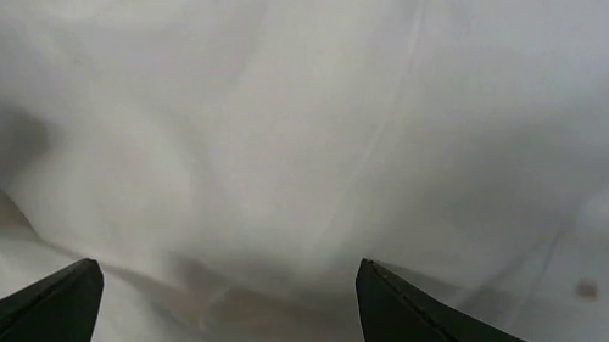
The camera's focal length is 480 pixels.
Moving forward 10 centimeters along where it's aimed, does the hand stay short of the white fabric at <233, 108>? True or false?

false

